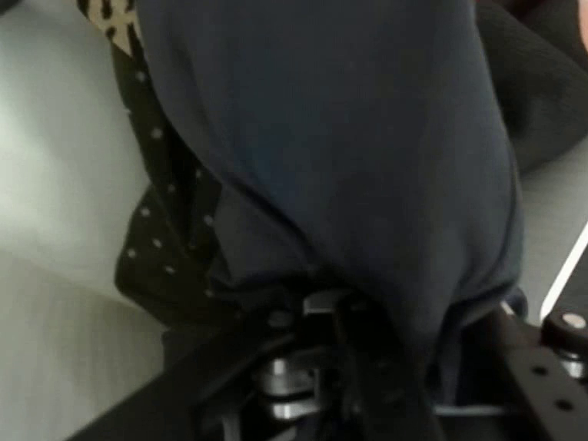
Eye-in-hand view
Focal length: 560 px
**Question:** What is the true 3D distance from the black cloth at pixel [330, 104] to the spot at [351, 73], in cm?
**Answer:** The distance is about 0.8 centimeters.

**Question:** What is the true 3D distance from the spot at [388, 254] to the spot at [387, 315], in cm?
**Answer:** The distance is about 1.3 centimeters.

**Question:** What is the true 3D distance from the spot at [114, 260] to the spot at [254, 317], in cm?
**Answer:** The distance is about 16.1 centimeters.

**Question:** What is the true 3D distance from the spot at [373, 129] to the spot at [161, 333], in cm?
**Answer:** The distance is about 18.2 centimeters.

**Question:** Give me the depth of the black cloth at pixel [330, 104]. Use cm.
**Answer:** 11.8 centimeters from the camera.

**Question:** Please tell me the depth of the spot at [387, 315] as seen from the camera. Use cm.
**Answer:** Roughly 12.0 centimeters.

